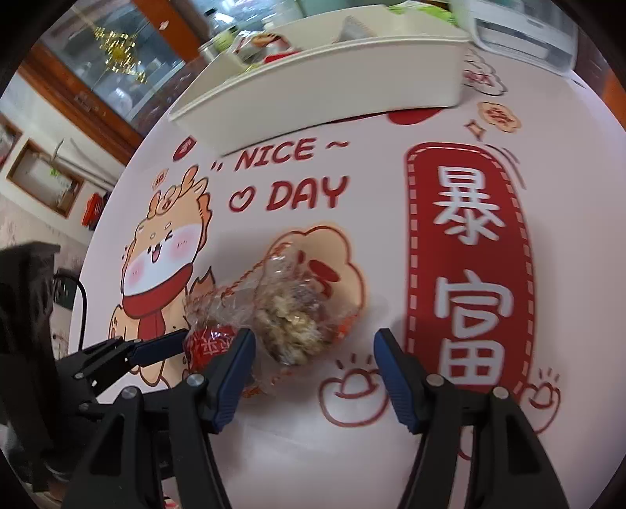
the surface at [421, 424] camera range	5.6 cm
lens-to-surface at [265, 114] distance	20.6 cm
camera depth of the surface at [428, 311]	12.9 cm
the surface at [299, 188] distance to camera	19.8 cm
deeper of the surface at [392, 283] and the surface at [306, 233]	the surface at [306, 233]
